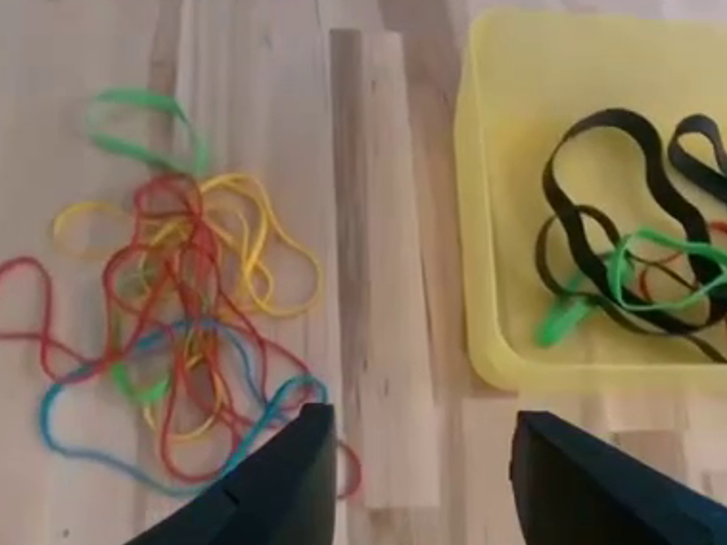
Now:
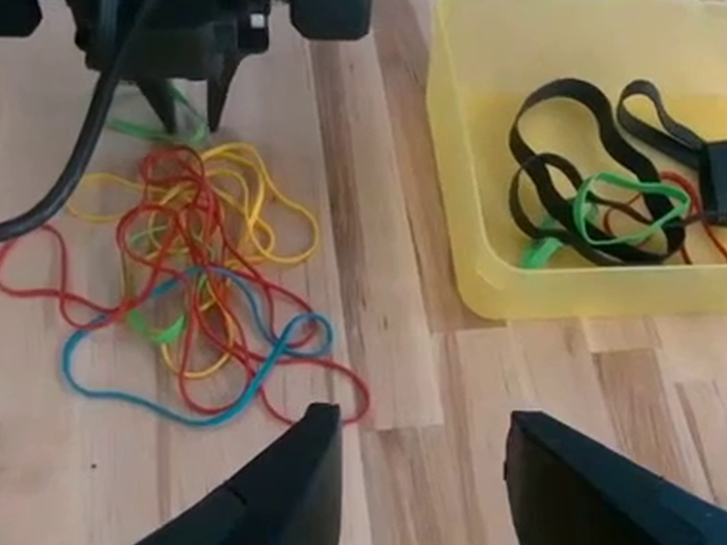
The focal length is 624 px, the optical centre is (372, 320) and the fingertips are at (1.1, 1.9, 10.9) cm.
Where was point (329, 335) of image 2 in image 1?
[325, 399]
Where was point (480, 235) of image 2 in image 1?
[493, 301]
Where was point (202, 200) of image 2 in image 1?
[197, 239]
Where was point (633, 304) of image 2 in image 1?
[663, 381]
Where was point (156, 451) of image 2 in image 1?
[132, 520]
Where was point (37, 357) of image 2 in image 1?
[14, 409]
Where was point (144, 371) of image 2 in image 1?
[125, 431]
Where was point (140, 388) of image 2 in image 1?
[120, 449]
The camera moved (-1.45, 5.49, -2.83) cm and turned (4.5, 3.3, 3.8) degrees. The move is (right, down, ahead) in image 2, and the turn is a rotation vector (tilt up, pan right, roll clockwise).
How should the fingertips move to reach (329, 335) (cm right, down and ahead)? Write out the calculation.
Same point in image 1: (325, 399)
Lens distortion: small
With the camera's turn undone = (325, 399) rotated by (-4.5, -3.3, -3.8) degrees = (295, 454)
Shift in y = 454 - 335 = 119 px
Pixels from centre = 454 - 320 = 134 px
Depth = (focal length × move down - pixels from centre × move ahead) / shift = (624 × 5.49 - 134 × (-2.83)) / 119 = (3425.76 - (-379.22)) / 119 = 3804.98 / 119 = 32.0 cm
Right of the camera = (x - centre x) × depth / focal length = (329 - 372) × 32.0 / 624 = -2.2 cm
Down from the camera = (y - centre y) × depth / focal length = (335 - 320) × 32.0 / 624 = 0.8 cm
From the fingertips = (right, down, depth) - fingertips = (-2.2, 0.8, 32.0) - (1.1, 1.9, 10.9) = (-3.3, -1.1, 21.1) cm
Would the fingertips close on that exact spot? no
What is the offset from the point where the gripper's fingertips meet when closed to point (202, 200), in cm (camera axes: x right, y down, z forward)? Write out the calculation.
Same point in image 1: (197, 239)
Lens distortion: small
With the camera's turn undone = (197, 239) rotated by (-4.5, -3.3, -3.8) degrees = (155, 300)
Shift in y = 300 - 200 = 100 px
Pixels from centre = 300 - 320 = -20 px
Depth = (focal length × move down - pixels from centre × move ahead) / shift = (624 × 5.49 - (-20) × (-2.83)) / 100 = (3425.76 - 56.6) / 100 = 3369.16 / 100 = 33.7 cm
Right of the camera = (x - centre x) × depth / focal length = (202 - 372) × 33.7 / 624 = -9.2 cm
Down from the camera = (y - centre y) × depth / focal length = (200 - 320) × 33.7 / 624 = -6.5 cm
From the fingertips = (right, down, depth) - fingertips = (-9.2, -6.5, 33.7) - (1.1, 1.9, 10.9) = (-10.3, -8.4, 22.8) cm
Would the fingertips close on that exact spot? no
